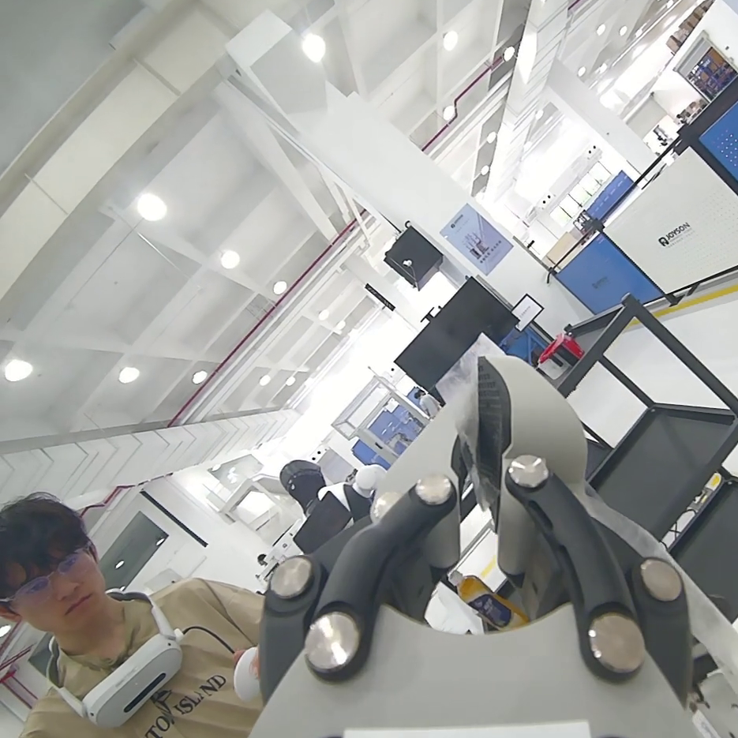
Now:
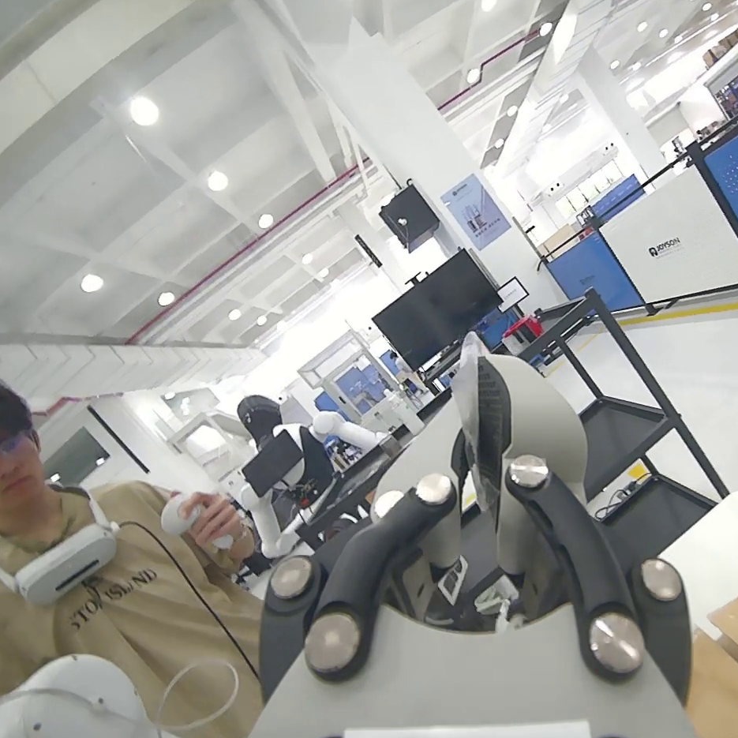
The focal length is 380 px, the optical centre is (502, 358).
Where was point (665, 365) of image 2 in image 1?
[703, 355]
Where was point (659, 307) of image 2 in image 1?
[680, 295]
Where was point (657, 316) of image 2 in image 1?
[681, 304]
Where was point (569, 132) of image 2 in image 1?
[552, 144]
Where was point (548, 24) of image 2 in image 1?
[511, 48]
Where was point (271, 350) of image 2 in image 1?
[304, 407]
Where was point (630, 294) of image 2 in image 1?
[647, 287]
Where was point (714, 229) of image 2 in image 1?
[723, 207]
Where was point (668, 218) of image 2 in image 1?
[672, 205]
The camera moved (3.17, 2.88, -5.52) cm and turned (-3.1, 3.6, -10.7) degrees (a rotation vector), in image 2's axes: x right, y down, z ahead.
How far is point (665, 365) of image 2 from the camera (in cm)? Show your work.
In image 1: (703, 355)
Lens distortion: small
Without the rotation = (703, 355) rotated by (3.1, -3.6, 10.7) degrees = (672, 369)
Disparity in x = 672 - 665 = 7 px, too small to triangulate
Depth by eye ≈ 264.3 cm
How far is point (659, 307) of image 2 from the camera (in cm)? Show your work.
In image 1: (680, 295)
Lens distortion: small
Without the rotation = (680, 295) rotated by (3.1, -3.6, 10.7) degrees = (663, 307)
Disparity in x = 663 - 659 = 4 px, too small to triangulate
Depth by eye ≈ 365.9 cm
